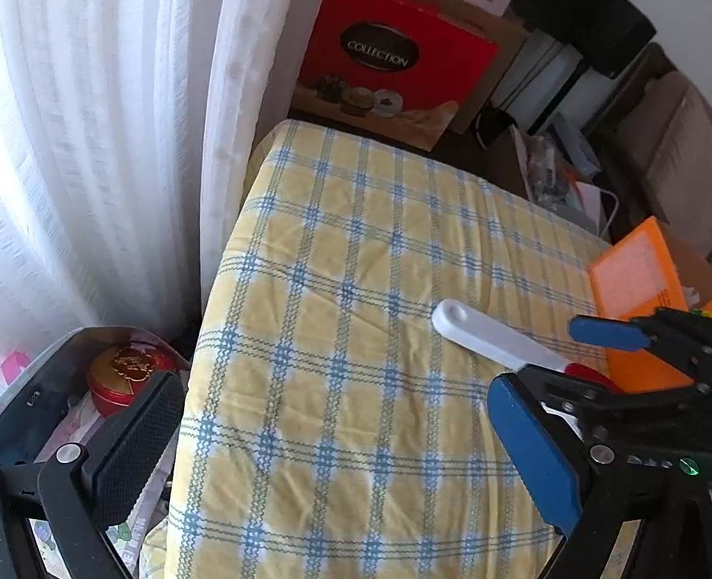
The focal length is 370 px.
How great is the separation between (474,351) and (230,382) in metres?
0.142

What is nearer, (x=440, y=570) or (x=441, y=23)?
(x=440, y=570)

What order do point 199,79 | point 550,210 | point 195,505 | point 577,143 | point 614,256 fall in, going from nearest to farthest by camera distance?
point 195,505, point 199,79, point 614,256, point 550,210, point 577,143

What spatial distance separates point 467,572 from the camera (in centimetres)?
15.1

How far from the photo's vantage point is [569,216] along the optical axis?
2.016ft

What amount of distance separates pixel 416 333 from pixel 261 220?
115 mm

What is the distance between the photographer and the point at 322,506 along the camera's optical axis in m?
0.152

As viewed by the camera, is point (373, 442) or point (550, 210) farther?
point (550, 210)

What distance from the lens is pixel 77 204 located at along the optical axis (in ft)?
0.769

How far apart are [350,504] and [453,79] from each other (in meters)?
0.554

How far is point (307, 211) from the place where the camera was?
22.6 cm

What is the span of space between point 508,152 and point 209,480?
2.391 ft

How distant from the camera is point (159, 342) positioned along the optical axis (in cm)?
38.6

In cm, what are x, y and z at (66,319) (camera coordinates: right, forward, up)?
(-29.2, 28.5, -3.4)

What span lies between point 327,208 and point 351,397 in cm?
12.1

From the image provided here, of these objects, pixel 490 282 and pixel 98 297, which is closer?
pixel 490 282

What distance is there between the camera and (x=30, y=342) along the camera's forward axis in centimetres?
24.9

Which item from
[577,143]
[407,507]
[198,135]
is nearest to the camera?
[407,507]

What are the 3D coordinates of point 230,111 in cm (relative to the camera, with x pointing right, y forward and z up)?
(-8.3, 21.3, 11.9)

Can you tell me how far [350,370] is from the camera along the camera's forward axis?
189 millimetres

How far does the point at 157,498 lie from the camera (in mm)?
274

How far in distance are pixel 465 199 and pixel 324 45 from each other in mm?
336

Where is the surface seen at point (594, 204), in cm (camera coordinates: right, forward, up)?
(59.7, 75.2, 20.1)
